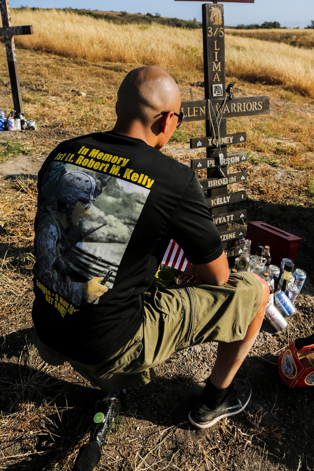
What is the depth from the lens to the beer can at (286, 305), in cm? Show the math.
Edges: (275, 292), (290, 315)
Physical size across the line of sight ≈ 25.9 cm
Size in the image = √((290 − 275)² + (315 − 292)²) = 27 px
Focal length ≈ 340 px
Distance = focal length × physical size ÷ size in the image = 340 × 25.9 ÷ 27 = 326.1 cm
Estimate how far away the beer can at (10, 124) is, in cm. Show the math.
Edges: (10, 117), (10, 131)
Physical size across the line of sight ≈ 28.9 cm
Size in the image = 131 − 117 = 14 px
Distance = focal length × physical size ÷ size in the image = 340 × 28.9 ÷ 14 = 701.9 cm
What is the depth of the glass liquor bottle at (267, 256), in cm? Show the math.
Edges: (265, 245), (268, 265)
Physical size across the line of sight ≈ 21.0 cm
Size in the image = √((268 − 265)² + (265 − 245)²) = 20 px
Distance = focal length × physical size ÷ size in the image = 340 × 21.0 ÷ 20 = 357.0 cm
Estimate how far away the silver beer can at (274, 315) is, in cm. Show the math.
Edges: (267, 304), (286, 327)
Physical size across the line of sight ≈ 27.0 cm
Size in the image = √((286 − 267)² + (327 − 304)²) = 30 px
Distance = focal length × physical size ÷ size in the image = 340 × 27.0 ÷ 30 = 306.0 cm
